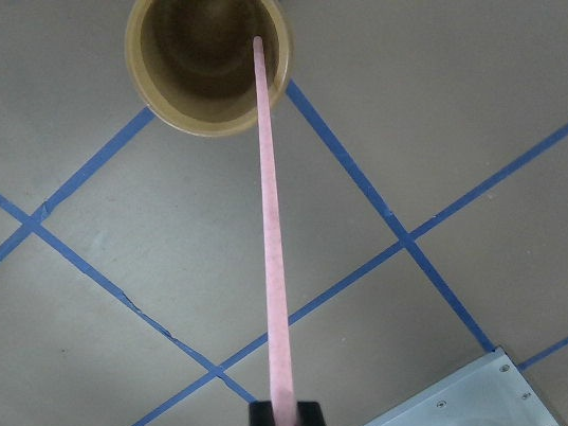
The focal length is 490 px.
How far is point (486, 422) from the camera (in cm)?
57.5
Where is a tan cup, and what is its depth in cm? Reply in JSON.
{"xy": [187, 47], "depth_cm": 34.5}
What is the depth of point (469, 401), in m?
0.559
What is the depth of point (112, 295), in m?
0.463
